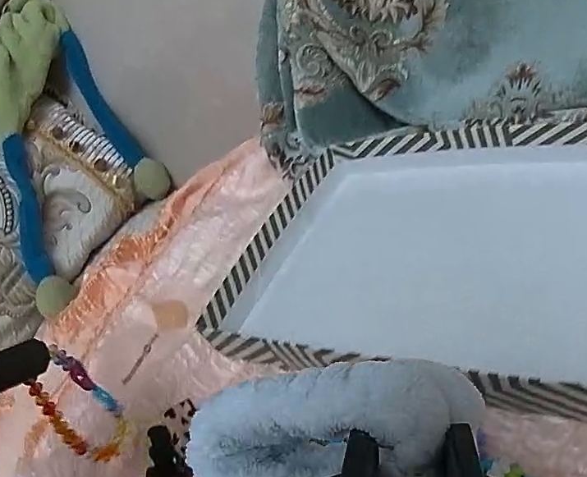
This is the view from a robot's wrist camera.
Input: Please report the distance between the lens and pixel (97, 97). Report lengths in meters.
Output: 0.856 meters
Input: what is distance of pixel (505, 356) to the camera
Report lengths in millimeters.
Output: 258 millimeters
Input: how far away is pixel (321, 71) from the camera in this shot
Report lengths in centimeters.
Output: 50.4 centimeters
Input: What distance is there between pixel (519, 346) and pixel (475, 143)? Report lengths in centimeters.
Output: 19.7 centimeters
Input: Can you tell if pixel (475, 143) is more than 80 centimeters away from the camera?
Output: no
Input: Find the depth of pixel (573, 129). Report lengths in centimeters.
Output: 33.4 centimeters
